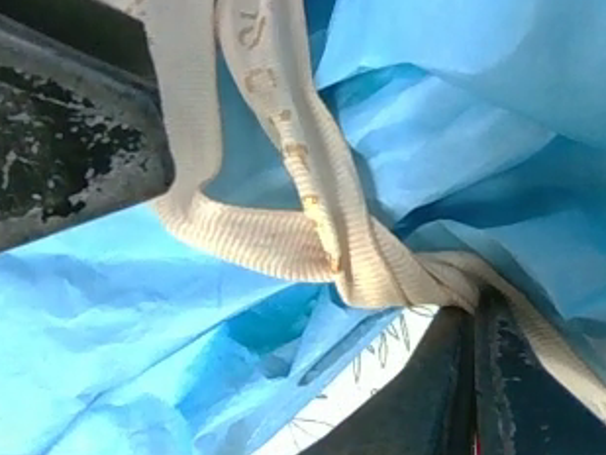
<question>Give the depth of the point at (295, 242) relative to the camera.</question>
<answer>Around 13.8 cm.</answer>
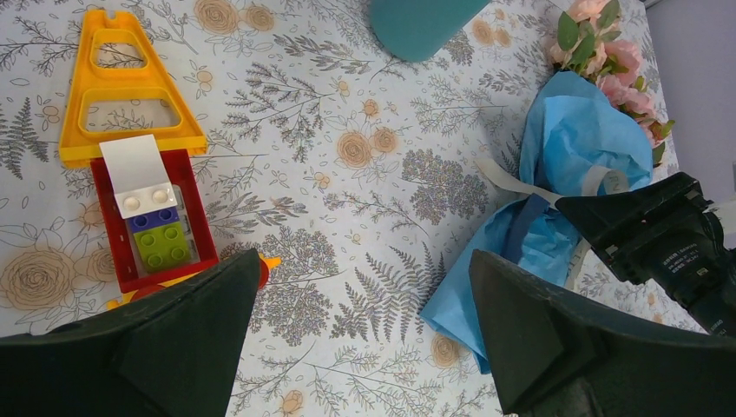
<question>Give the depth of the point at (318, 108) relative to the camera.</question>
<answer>Around 38.4 cm.</answer>
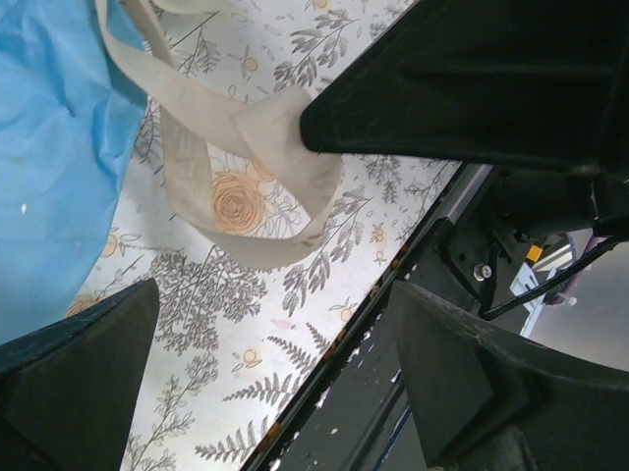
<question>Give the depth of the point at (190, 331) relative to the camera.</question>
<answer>Around 22.8 cm.</answer>
